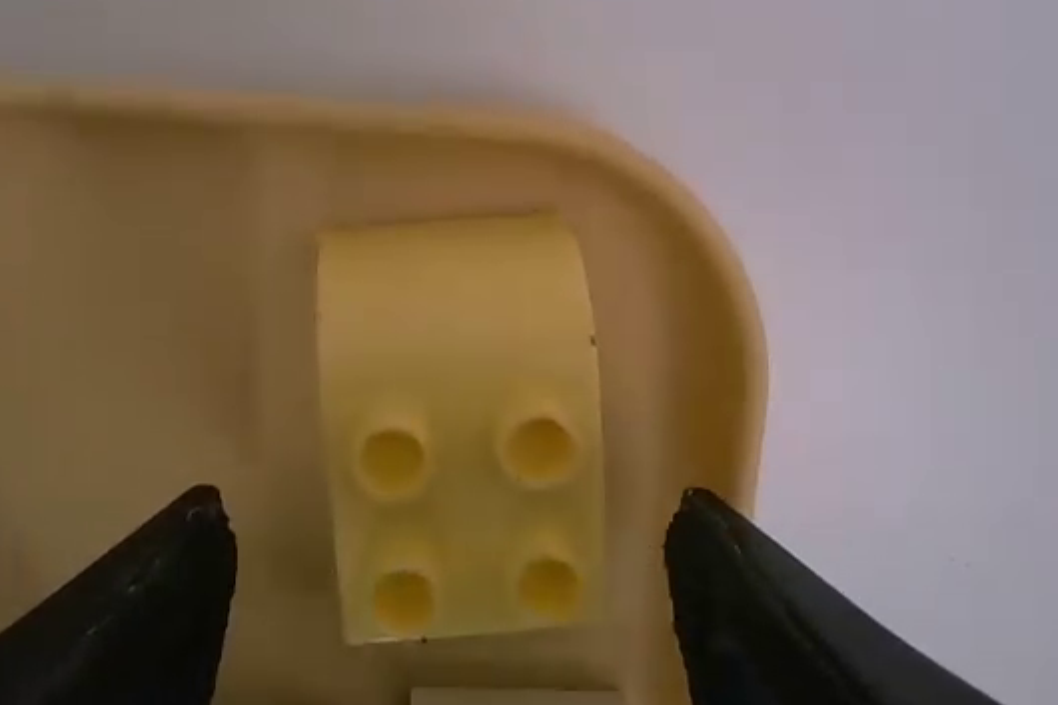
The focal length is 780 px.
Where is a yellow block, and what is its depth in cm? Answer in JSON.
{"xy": [456, 336], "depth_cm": 9.3}
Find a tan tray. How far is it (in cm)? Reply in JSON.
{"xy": [92, 260], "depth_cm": 10.8}
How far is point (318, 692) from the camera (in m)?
0.114
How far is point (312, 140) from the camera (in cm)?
10.5
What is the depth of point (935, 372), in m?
0.115
